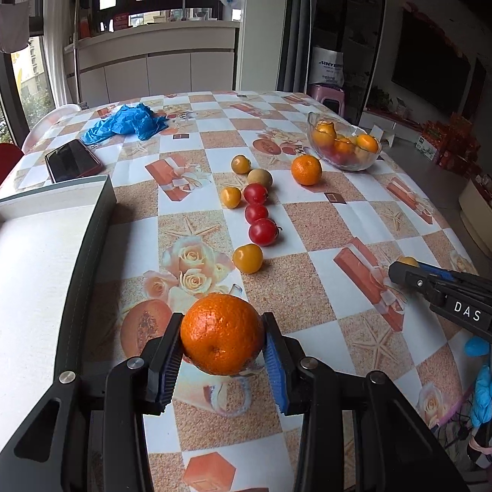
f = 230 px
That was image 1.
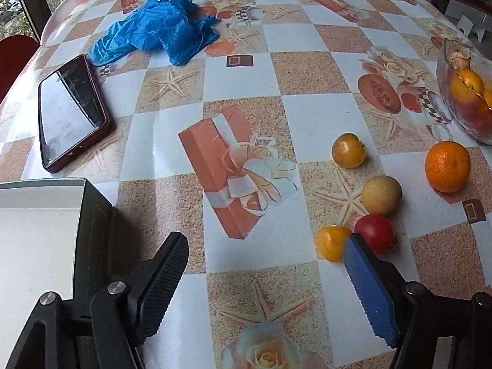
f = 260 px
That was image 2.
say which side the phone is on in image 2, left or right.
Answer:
left
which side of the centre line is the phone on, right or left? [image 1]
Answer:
left
